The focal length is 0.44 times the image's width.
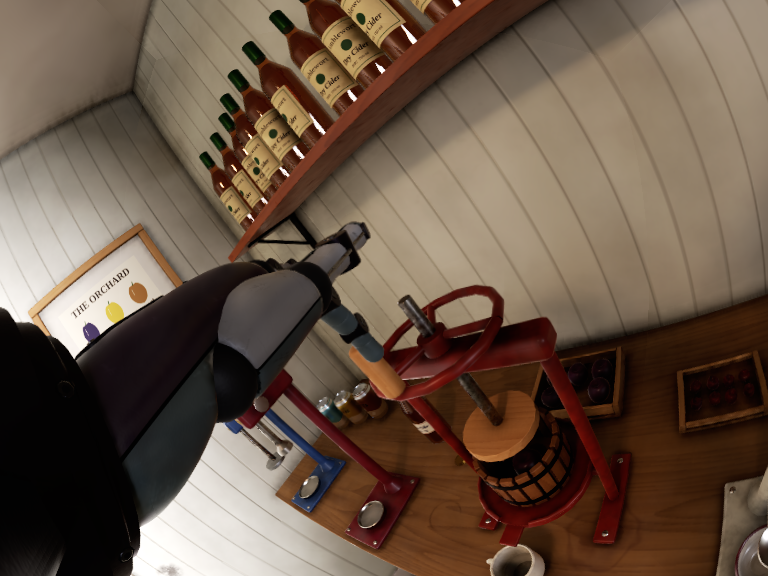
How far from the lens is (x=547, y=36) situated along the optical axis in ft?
1.270

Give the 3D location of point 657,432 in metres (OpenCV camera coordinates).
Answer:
(0.465, 0.245, 0.402)

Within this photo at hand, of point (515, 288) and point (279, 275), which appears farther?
point (515, 288)

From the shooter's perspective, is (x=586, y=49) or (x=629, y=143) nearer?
(x=586, y=49)

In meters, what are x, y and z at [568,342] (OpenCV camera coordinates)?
(0.451, 0.133, 0.732)

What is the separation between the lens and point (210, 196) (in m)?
1.152

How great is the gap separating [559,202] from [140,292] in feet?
3.982

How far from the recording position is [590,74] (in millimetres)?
390

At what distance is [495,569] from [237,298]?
53.6cm

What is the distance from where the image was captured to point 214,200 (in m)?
1.153

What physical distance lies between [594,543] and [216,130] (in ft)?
4.465

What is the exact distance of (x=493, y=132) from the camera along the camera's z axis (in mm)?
545

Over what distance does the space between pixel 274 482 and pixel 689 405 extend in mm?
1240

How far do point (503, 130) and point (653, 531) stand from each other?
2.295 ft

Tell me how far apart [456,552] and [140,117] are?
175.4 cm

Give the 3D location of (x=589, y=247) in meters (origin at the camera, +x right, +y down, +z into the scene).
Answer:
(0.403, -0.079, 0.573)

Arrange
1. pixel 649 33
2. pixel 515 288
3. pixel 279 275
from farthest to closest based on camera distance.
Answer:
pixel 515 288, pixel 649 33, pixel 279 275

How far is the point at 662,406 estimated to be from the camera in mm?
430

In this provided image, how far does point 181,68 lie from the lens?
80.8 cm

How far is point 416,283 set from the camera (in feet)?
2.892

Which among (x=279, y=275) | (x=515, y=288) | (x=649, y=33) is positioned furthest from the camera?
(x=515, y=288)

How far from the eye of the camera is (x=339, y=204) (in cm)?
84.9
